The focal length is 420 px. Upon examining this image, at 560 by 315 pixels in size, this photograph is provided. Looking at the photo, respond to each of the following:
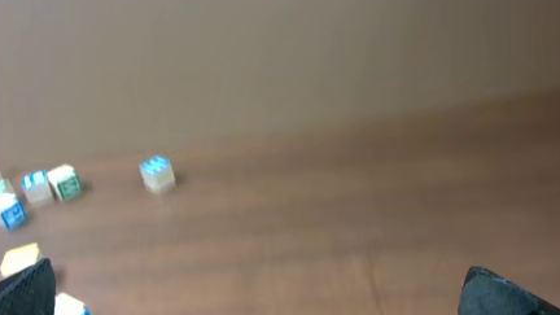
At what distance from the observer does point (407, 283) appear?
347 mm

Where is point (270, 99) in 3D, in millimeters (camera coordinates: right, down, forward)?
(-15, -86, 613)

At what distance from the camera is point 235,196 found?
0.492m

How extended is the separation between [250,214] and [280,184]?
2.49 inches

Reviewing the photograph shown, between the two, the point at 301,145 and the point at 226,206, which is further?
the point at 301,145

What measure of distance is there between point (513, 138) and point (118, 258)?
475 mm

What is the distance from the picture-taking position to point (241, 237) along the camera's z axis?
0.422 meters

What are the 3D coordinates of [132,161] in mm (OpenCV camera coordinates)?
(-217, 6, 609)

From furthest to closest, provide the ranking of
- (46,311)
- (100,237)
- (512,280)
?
(100,237) → (512,280) → (46,311)

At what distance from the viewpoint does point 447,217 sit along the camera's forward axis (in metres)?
0.412

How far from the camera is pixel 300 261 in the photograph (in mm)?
384

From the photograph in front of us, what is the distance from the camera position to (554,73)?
24.60 inches

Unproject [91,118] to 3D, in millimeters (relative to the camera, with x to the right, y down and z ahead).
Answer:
(-281, -58, 608)

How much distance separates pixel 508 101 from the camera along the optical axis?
2.040ft

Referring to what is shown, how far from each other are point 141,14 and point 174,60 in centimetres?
7.4

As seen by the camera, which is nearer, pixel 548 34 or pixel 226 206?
pixel 226 206

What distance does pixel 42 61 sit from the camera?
0.563 meters

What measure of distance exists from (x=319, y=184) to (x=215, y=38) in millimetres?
248

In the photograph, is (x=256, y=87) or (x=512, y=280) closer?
(x=512, y=280)

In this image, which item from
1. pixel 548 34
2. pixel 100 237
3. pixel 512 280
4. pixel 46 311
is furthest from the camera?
pixel 548 34

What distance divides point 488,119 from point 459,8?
6.15 inches

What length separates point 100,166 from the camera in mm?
605

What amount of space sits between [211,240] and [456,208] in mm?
243
